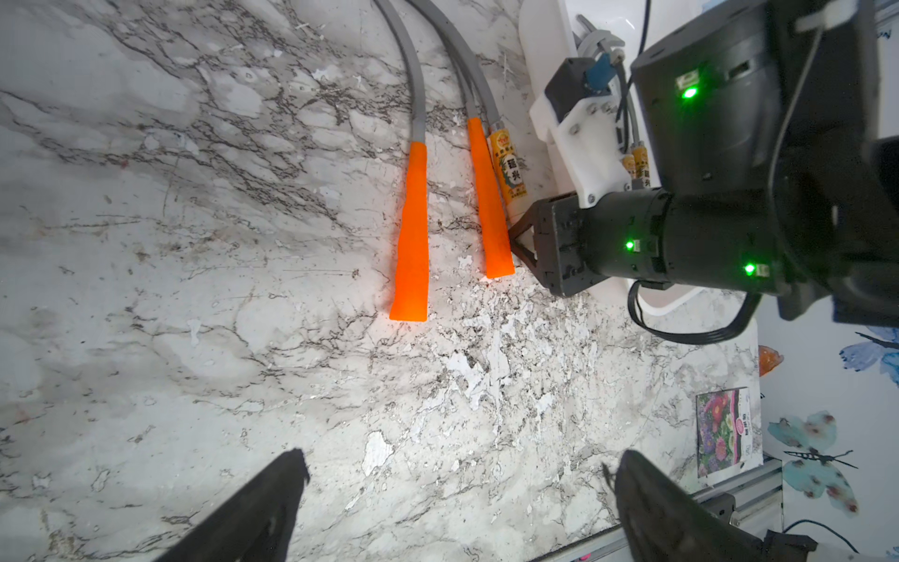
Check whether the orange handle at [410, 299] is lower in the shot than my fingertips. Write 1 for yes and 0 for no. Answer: 0.
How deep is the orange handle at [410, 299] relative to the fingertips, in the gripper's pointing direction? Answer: About 16 cm.
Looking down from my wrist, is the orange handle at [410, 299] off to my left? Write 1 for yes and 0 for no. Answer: 1
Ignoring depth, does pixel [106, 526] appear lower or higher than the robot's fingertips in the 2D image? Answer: Lower.
